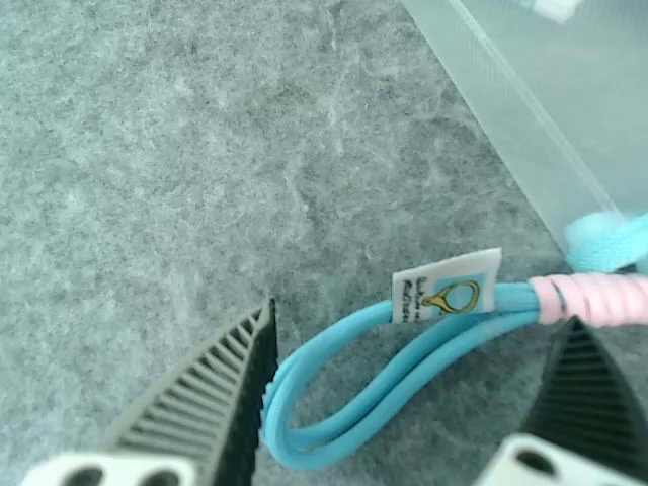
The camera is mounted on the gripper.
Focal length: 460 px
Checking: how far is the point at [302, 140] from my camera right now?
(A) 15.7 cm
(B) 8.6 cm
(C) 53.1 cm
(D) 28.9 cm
A
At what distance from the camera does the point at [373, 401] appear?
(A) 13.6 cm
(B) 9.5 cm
A
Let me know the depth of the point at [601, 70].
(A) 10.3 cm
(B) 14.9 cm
B
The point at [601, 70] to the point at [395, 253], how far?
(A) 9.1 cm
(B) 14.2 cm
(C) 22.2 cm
A
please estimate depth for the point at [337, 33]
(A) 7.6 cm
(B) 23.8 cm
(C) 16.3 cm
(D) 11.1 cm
C
